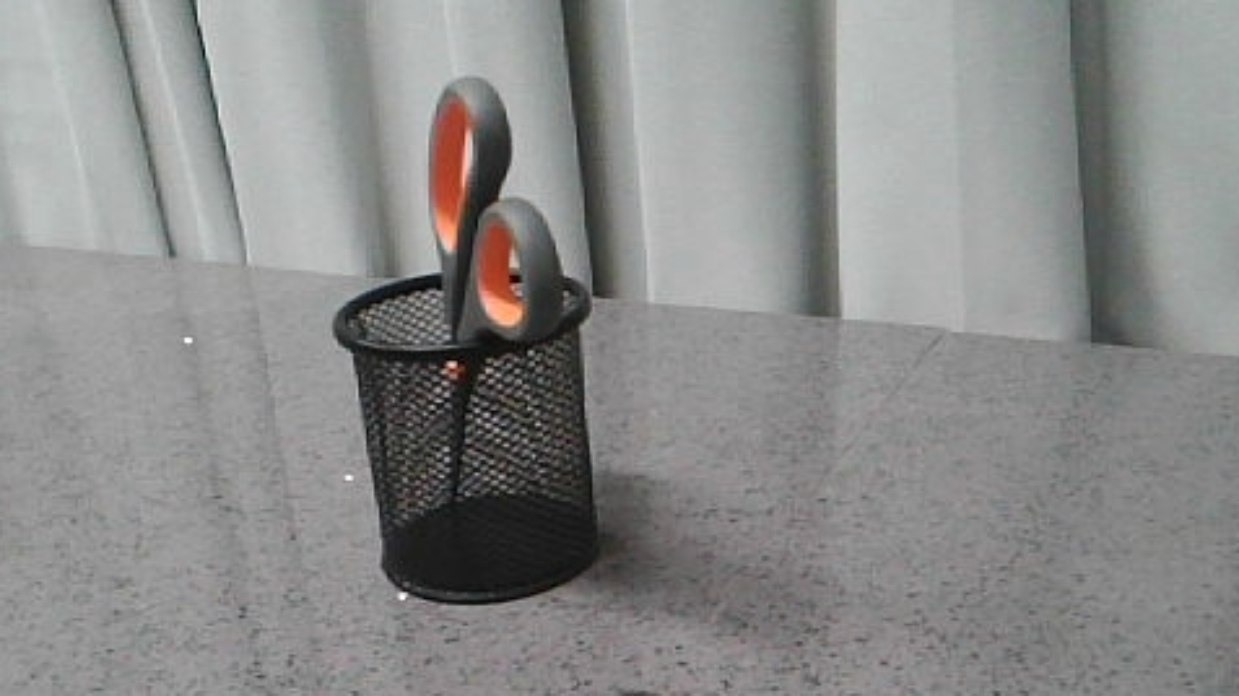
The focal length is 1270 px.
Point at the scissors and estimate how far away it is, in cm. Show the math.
Location: (502, 276)
Edge pixels: (470, 76), (511, 338)
Apparent span = sqrt((511 - 470)^2 + (338 - 76)^2) = 265 px
Physical span: about 7.5 cm
Depth = focal length * physical span / apparent span = 1270 * 7.5 / 265 = 35.9 cm
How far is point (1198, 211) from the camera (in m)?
0.623
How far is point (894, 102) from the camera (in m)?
0.634
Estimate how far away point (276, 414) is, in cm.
62.4
